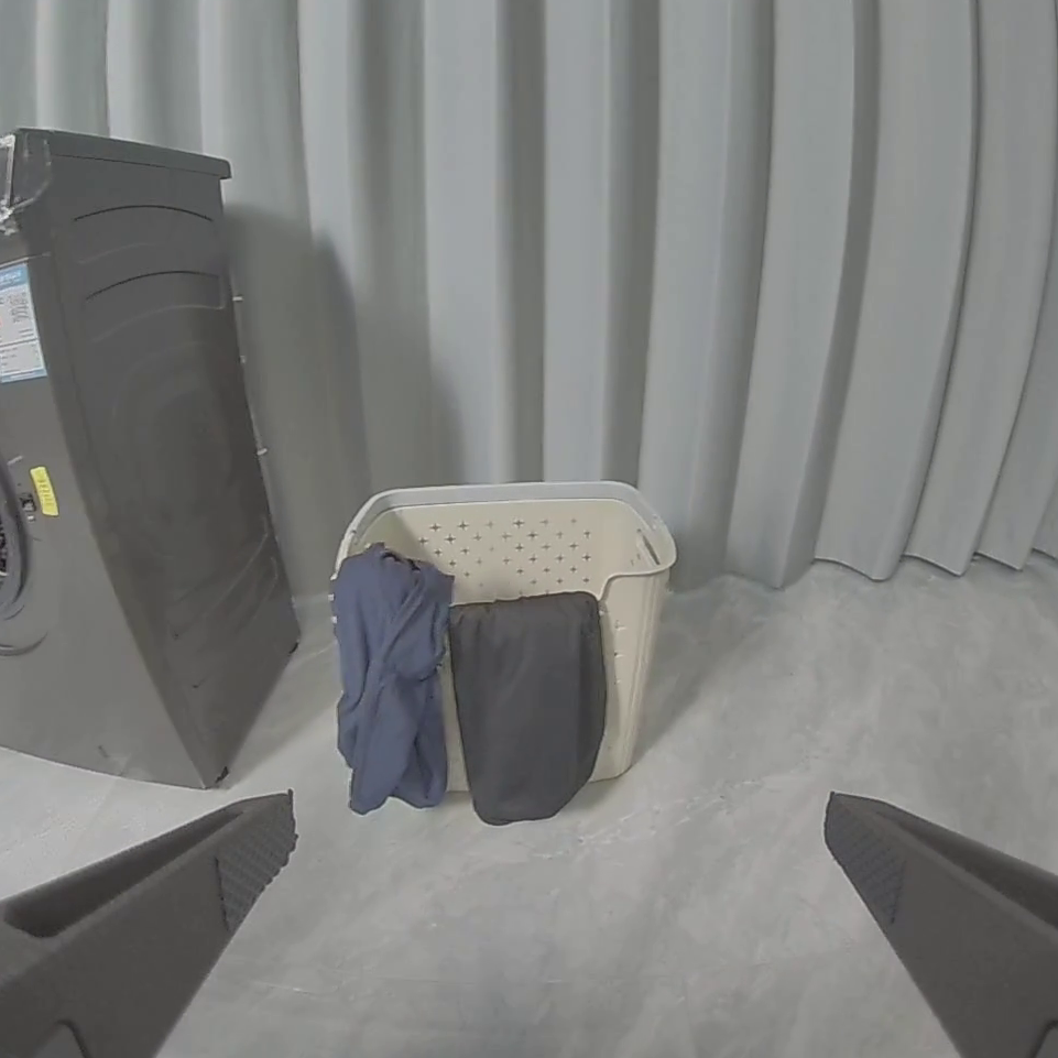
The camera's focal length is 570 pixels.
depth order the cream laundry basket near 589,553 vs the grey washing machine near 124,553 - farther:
the cream laundry basket
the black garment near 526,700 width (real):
16.7 cm
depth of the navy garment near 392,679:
53.6 cm
